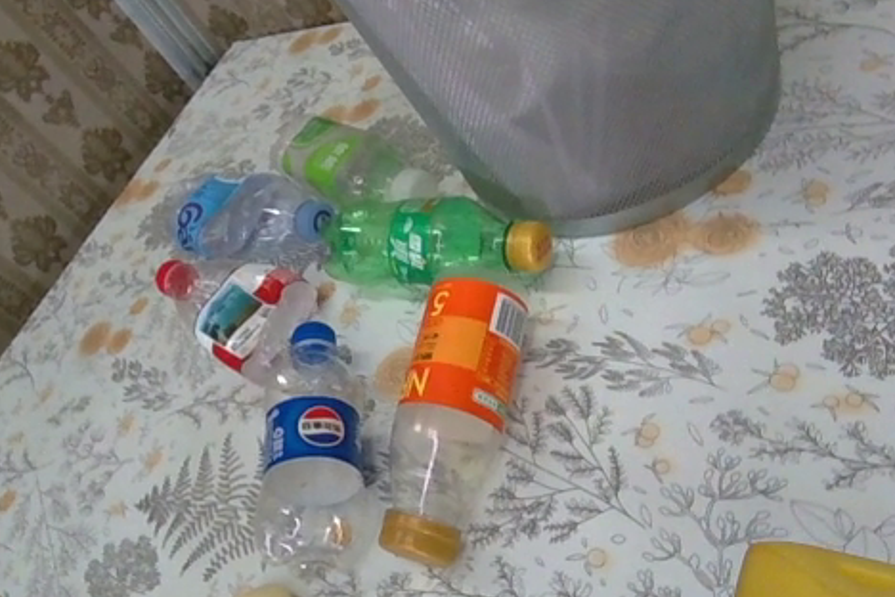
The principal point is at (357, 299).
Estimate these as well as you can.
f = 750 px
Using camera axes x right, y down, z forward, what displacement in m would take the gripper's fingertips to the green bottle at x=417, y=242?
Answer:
(0.036, -0.072, 0.374)
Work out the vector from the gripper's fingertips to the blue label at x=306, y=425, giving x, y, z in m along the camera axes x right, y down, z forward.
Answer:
(-0.030, 0.035, 0.330)
